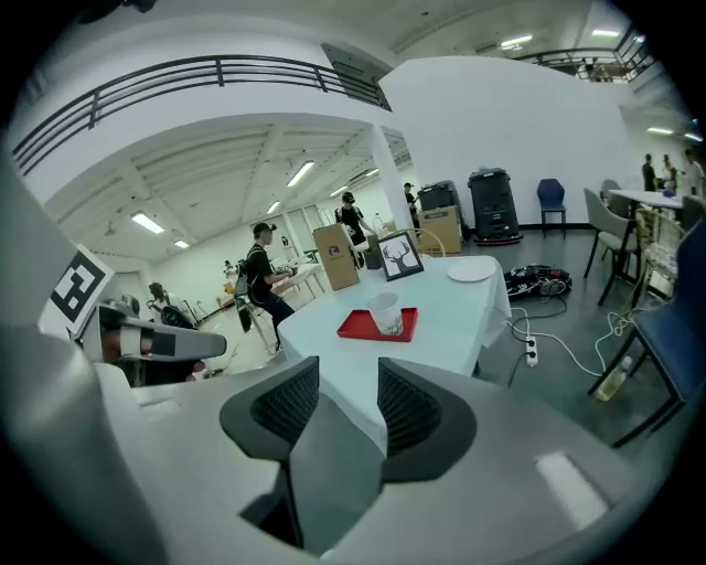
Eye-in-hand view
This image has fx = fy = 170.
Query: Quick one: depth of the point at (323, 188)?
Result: In camera coordinates, the point at (323, 188) has a depth of 5.15 m.
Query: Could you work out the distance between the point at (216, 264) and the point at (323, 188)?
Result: The straight-line distance between the point at (216, 264) and the point at (323, 188) is 4.39 m.
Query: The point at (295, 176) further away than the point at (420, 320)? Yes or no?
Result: Yes.
